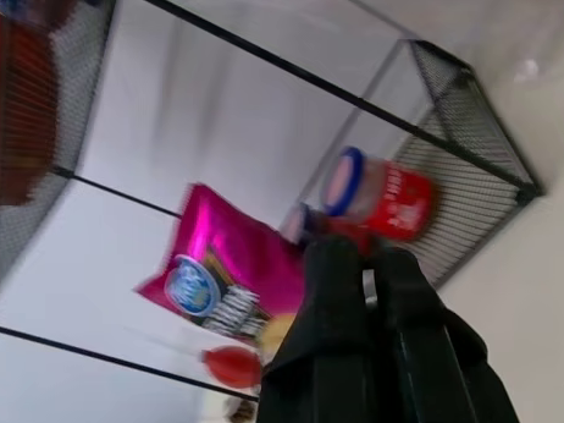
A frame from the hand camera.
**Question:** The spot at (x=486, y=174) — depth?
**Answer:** 35.0 centimeters

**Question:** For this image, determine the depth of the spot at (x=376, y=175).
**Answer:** 37.5 centimeters

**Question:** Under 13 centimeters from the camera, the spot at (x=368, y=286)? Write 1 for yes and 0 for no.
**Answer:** 1

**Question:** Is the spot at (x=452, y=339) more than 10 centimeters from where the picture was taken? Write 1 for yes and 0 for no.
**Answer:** 0

